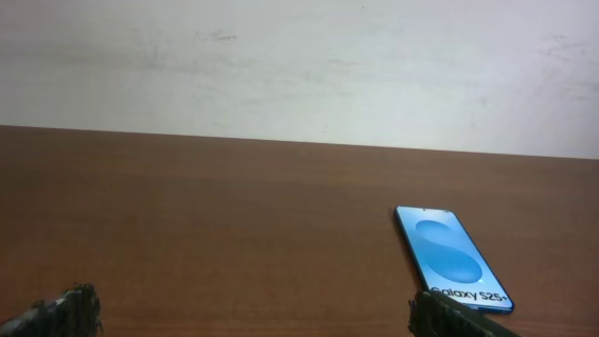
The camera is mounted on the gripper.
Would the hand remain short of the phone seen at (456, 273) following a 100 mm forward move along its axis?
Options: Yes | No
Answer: Yes
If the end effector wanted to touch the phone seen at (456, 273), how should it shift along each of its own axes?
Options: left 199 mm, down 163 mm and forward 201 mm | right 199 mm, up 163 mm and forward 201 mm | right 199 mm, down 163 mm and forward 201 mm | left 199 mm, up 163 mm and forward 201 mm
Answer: right 199 mm, down 163 mm and forward 201 mm
